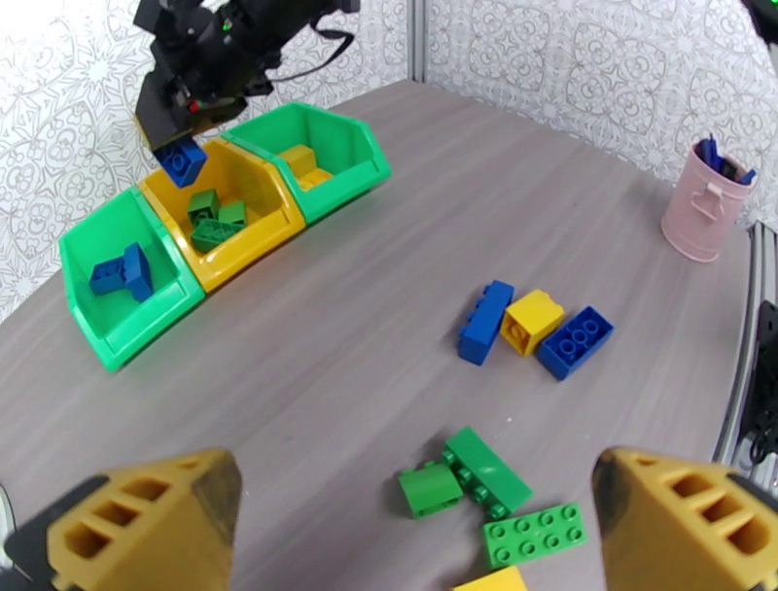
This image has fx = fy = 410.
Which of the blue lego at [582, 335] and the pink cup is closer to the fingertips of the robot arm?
Nearer: the blue lego
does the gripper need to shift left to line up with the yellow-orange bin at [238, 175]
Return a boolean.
true
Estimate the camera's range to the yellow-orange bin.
Roughly 426 mm from the viewpoint.
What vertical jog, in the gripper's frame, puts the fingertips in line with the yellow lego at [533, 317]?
Move the gripper 81 mm down.
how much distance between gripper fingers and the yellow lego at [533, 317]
roughly 237 mm
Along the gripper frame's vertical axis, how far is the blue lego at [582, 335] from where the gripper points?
Shift 95 mm down.
